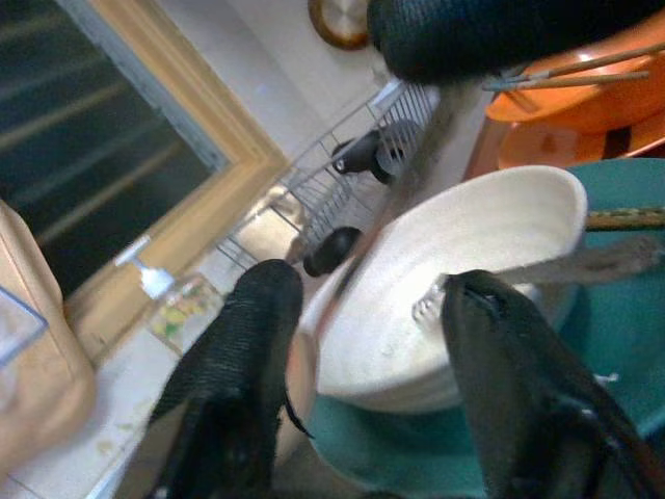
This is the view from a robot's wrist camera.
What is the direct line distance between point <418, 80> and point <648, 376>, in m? Around 0.141 meters.
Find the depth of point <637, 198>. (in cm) Around 21.0 centimeters.
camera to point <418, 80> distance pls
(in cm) Around 6.4 centimeters.
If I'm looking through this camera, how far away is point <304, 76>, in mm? Around 812 millimeters.
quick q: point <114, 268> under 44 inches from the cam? Yes.
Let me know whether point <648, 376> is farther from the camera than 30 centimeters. No.
